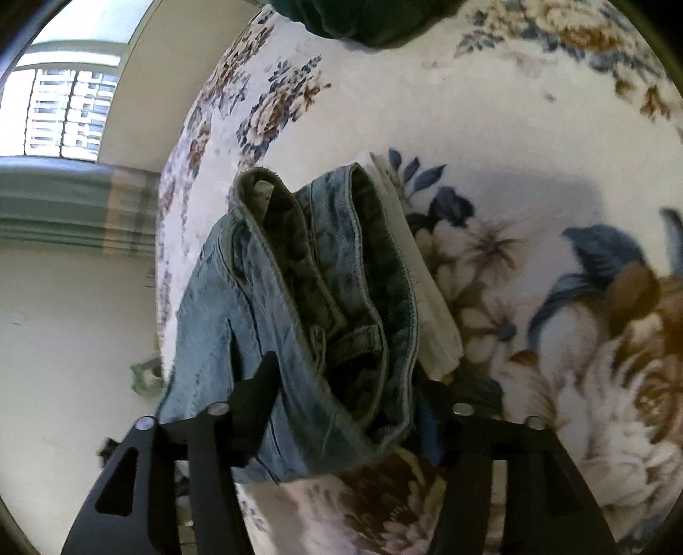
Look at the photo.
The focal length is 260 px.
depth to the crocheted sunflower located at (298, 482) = no crocheted sunflower in this image
bed position in the image = (512, 128)
